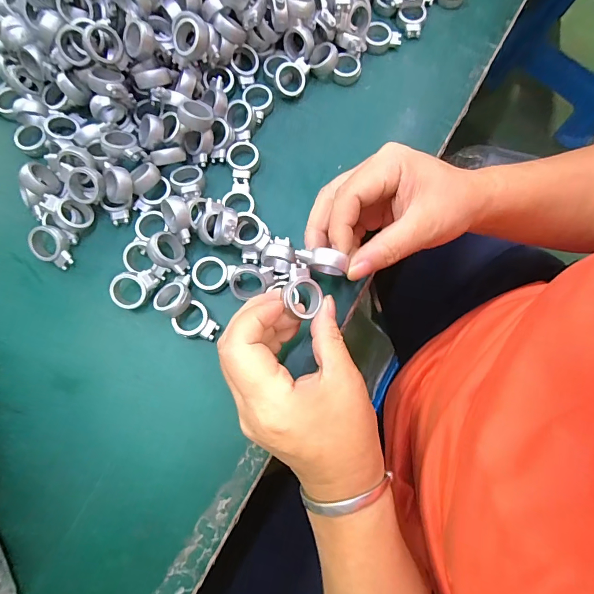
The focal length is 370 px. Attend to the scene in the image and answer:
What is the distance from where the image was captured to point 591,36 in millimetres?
1046

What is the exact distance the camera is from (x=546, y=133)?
104.3 centimetres

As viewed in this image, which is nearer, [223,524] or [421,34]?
[223,524]

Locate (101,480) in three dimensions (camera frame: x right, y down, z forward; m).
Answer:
(-0.131, 0.123, 0.256)

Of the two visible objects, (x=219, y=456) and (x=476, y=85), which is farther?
(x=476, y=85)

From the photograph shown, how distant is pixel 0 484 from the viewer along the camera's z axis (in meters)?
0.252

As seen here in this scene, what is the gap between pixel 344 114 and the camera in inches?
12.55

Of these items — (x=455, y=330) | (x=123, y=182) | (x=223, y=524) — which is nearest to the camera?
(x=223, y=524)

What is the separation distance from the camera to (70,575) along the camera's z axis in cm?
24.3

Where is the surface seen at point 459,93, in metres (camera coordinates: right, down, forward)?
(0.144, -0.180, 0.323)

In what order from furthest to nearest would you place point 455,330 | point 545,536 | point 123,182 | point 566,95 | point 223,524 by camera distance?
point 566,95, point 455,330, point 123,182, point 223,524, point 545,536

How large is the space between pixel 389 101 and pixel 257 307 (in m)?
0.237

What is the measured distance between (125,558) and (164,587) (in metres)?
0.031

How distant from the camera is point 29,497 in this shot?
253 millimetres

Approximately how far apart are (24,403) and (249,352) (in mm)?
193

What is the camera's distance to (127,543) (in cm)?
24.6

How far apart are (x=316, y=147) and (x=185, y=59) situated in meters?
0.119

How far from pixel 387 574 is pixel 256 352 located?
0.440 feet

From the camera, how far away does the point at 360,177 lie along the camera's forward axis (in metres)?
0.227

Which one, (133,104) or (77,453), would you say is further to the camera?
(133,104)

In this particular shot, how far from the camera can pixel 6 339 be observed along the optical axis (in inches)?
10.89

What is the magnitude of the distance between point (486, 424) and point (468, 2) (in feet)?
1.220

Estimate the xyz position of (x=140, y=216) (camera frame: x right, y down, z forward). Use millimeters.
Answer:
(-121, -63, 290)
